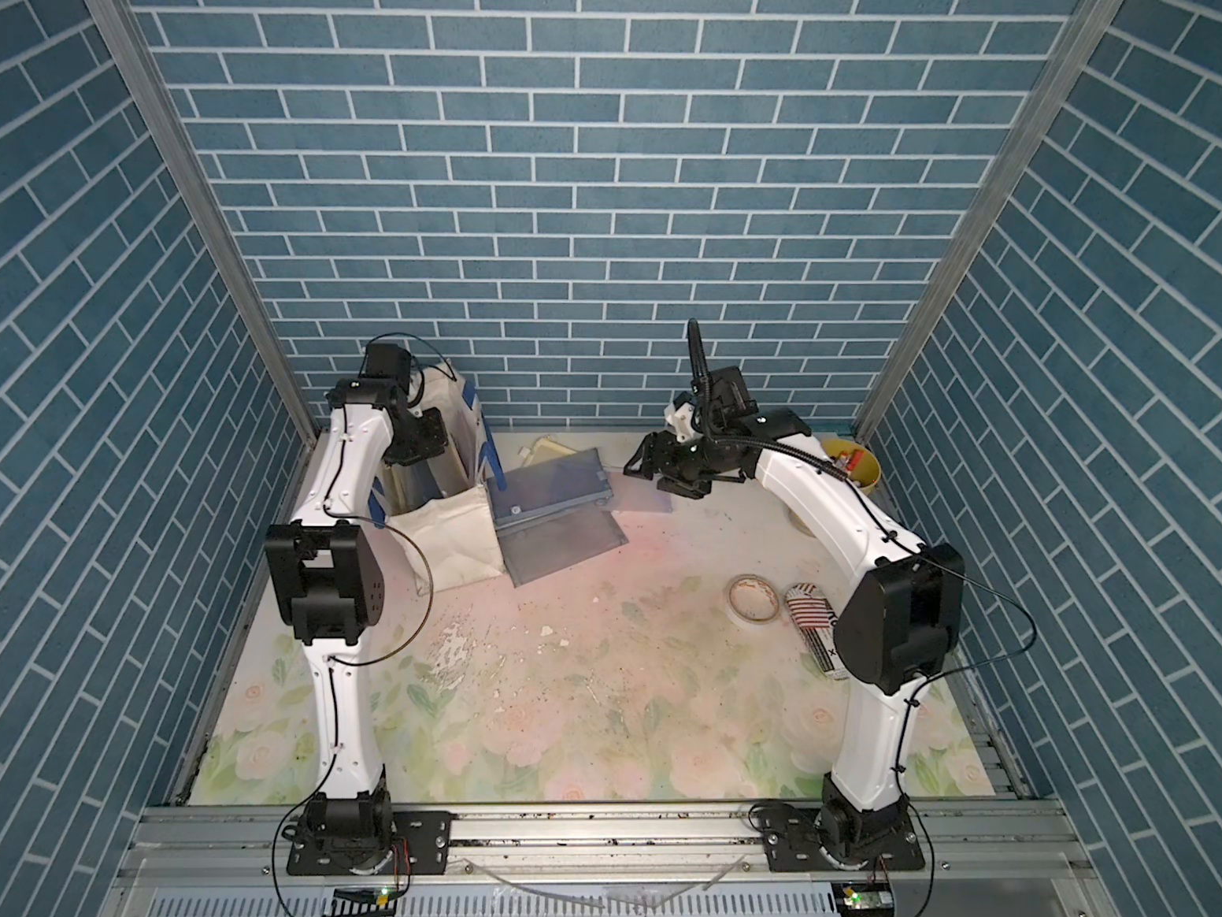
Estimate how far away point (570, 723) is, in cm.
85.3
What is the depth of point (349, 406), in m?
0.692
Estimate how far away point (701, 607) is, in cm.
97.9
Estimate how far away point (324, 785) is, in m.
0.640
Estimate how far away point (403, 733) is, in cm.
84.5
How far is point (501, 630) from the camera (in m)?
0.945
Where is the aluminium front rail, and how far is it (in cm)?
(718, 846), 76.8 cm
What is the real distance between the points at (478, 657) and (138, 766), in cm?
46.3
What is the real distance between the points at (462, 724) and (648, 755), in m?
0.273
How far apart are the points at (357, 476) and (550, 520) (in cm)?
49.9
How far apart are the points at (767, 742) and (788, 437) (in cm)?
47.4
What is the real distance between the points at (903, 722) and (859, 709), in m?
0.040
